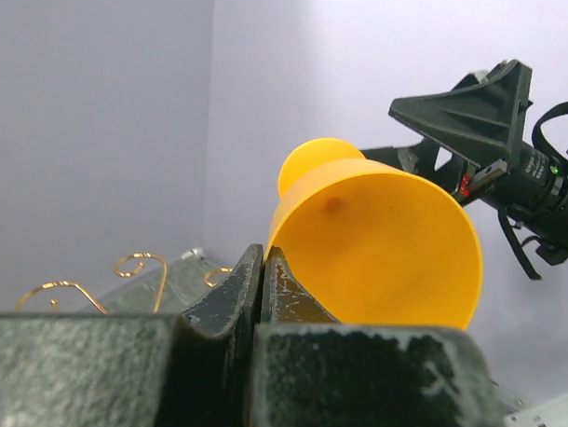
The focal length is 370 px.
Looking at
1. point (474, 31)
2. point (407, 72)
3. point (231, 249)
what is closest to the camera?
point (474, 31)

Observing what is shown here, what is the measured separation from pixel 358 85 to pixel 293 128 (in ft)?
0.553

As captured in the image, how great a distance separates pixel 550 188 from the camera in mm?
281

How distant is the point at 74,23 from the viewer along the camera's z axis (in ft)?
1.927

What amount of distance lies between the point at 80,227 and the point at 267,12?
582mm

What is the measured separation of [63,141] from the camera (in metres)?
0.637

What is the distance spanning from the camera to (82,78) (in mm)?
628

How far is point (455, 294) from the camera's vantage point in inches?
5.59

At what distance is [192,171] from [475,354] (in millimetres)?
939

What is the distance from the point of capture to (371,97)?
0.699 metres

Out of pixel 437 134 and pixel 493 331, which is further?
pixel 493 331

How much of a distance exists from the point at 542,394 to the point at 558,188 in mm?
635

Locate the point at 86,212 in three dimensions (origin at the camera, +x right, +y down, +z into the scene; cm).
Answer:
(-39.7, -0.3, 72.4)

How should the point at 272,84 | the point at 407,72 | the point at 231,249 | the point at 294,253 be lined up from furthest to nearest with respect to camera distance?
the point at 231,249
the point at 272,84
the point at 407,72
the point at 294,253

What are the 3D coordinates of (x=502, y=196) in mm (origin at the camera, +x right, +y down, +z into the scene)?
(175, -14, 290)

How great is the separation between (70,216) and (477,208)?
76.7 centimetres

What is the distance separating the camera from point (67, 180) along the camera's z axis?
669mm

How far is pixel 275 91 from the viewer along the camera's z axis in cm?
79.9

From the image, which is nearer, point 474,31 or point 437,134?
point 437,134

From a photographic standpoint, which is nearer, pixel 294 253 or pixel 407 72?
pixel 294 253

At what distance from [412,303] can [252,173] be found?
2.500ft

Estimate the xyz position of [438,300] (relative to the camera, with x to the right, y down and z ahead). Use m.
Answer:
(0.063, 0.036, 0.150)

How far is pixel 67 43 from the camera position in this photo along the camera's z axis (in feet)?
1.928
